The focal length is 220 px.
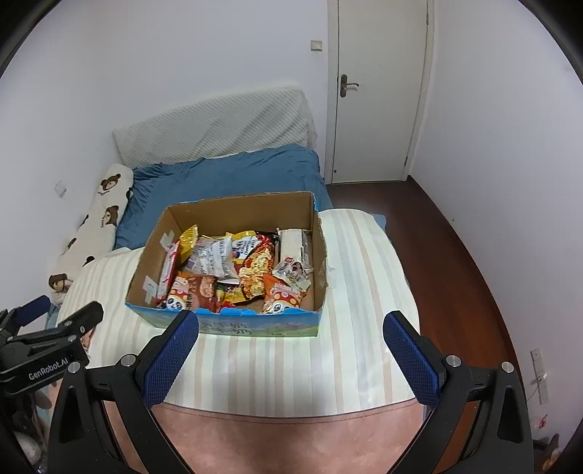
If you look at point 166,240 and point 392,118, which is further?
point 392,118

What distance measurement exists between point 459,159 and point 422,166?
0.509m

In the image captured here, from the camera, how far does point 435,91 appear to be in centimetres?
124.6

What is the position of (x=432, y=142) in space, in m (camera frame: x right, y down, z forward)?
(1.262, -0.922, 1.532)

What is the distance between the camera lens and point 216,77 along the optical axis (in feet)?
3.820

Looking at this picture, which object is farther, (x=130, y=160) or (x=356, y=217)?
(x=130, y=160)

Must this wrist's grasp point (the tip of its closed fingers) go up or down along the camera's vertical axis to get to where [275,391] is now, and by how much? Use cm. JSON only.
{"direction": "down", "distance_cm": 19.3}

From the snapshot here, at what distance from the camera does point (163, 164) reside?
1.455 meters

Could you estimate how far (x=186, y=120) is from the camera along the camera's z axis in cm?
131.1

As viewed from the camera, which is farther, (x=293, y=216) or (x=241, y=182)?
(x=241, y=182)

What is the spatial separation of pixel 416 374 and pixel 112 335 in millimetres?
534

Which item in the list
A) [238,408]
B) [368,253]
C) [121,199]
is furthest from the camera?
[121,199]

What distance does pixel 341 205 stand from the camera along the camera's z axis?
1.798m

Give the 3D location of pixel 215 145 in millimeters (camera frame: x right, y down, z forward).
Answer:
(-558, -751, 1493)

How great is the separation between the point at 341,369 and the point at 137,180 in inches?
70.40

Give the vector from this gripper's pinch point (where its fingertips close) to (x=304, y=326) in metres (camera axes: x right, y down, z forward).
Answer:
(0.020, 0.080, 0.183)

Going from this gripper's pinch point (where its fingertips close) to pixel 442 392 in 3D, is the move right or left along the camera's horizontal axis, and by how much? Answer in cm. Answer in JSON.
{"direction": "right", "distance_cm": 5.0}

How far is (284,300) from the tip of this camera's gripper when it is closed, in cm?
22.1

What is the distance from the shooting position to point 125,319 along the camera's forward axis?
0.373 meters

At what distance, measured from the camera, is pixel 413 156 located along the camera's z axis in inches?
72.95

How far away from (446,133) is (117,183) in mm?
2494

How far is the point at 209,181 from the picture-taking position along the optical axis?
130.8cm

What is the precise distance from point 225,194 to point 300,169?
18.34 inches

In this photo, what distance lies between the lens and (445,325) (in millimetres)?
1085

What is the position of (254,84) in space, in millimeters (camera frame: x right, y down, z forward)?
(-252, -1132, 1258)

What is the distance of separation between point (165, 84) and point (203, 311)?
1.667 metres

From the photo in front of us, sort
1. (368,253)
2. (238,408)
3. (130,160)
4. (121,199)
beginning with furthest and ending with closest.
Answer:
(130,160)
(121,199)
(368,253)
(238,408)
